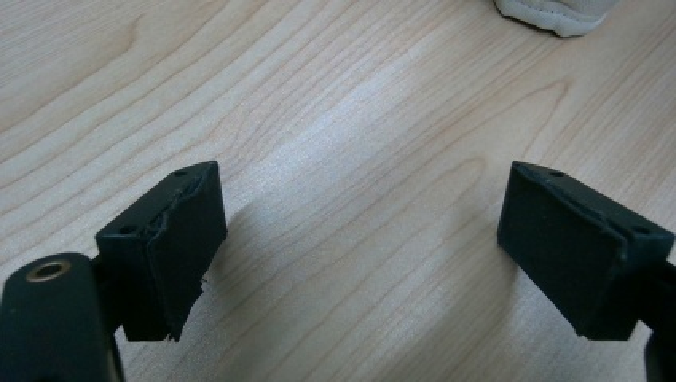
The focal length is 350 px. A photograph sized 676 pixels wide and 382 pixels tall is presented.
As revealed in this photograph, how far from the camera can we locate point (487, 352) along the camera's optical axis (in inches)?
3.47

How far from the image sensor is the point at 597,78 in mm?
125

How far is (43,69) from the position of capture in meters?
0.12

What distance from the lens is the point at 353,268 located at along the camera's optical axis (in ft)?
0.32

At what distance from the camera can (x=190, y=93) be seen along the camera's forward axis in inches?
4.74

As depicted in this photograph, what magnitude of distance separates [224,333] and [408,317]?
0.05 meters

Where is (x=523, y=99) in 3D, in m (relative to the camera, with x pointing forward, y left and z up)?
(0.121, -0.066, 0.032)

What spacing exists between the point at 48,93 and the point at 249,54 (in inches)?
2.78

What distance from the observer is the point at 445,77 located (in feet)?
0.41

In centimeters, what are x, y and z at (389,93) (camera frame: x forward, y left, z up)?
(12.2, -1.9, 3.4)

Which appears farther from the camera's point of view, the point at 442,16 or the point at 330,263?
the point at 442,16

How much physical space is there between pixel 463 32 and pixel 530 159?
0.06 m

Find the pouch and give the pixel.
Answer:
(550, 15)

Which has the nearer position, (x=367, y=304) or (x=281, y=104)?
(x=367, y=304)

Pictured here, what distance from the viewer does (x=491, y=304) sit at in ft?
0.31

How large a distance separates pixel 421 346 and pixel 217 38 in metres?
0.13

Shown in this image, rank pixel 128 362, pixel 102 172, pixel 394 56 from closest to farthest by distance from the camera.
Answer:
pixel 128 362 < pixel 102 172 < pixel 394 56

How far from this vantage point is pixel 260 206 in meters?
0.10
